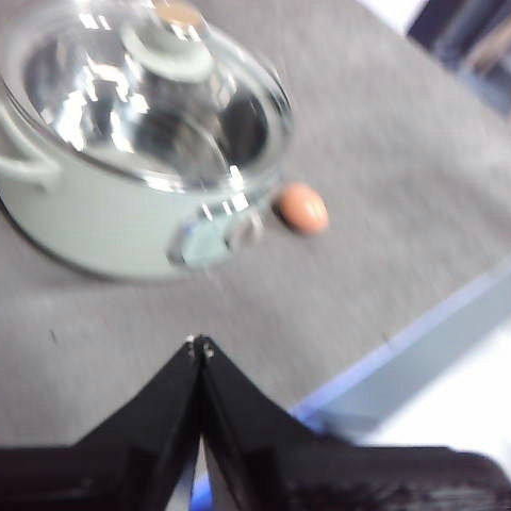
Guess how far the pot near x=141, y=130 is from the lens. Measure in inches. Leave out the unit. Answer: 19.8
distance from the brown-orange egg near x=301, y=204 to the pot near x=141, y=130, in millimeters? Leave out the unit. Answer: 192
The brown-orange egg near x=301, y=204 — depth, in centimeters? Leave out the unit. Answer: 53.6
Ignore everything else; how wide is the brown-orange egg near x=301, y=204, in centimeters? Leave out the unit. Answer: 6.5
